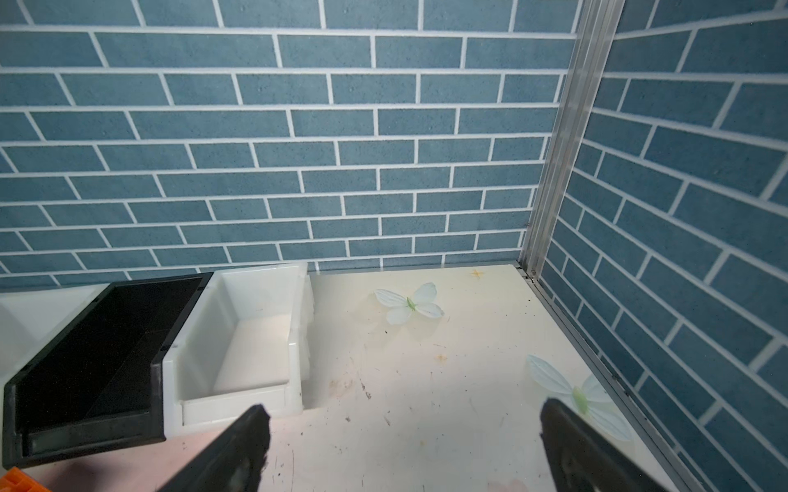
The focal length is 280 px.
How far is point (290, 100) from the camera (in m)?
0.397
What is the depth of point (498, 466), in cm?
26.6
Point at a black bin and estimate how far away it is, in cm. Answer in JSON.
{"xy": [83, 397], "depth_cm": 29.8}
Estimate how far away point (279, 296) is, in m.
0.413
